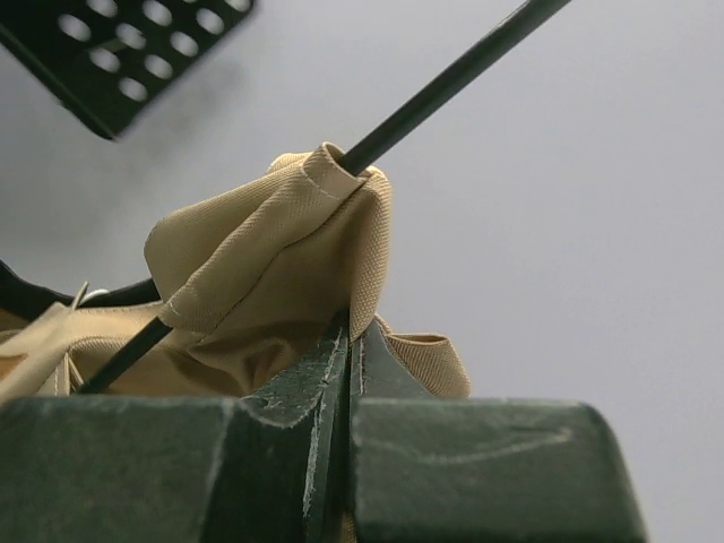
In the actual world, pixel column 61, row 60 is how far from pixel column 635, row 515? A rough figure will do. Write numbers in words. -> sixty-seven centimetres
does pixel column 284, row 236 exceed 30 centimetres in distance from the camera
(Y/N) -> N
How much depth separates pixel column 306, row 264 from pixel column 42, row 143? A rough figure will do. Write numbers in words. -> fifty-six centimetres
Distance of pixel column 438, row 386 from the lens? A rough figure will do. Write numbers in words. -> fifteen centimetres
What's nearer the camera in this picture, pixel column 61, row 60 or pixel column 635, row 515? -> pixel column 635, row 515
